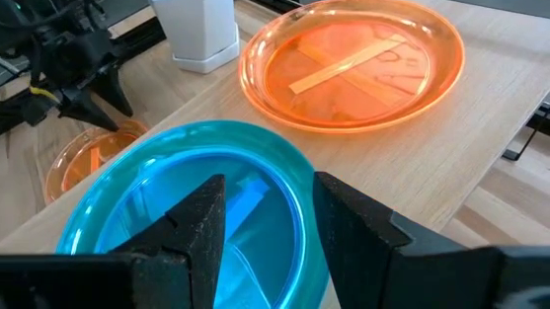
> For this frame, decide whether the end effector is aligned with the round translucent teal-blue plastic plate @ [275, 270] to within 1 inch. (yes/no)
no
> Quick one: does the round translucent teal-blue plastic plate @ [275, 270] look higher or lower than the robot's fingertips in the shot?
lower
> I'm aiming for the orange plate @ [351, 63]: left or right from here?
right
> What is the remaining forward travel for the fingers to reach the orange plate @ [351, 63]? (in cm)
about 15.2 centimetres
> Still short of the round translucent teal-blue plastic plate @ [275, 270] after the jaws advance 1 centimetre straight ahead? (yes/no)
yes
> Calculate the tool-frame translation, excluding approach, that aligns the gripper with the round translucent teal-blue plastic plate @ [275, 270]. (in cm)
0.5 centimetres right, then 5.9 centimetres down
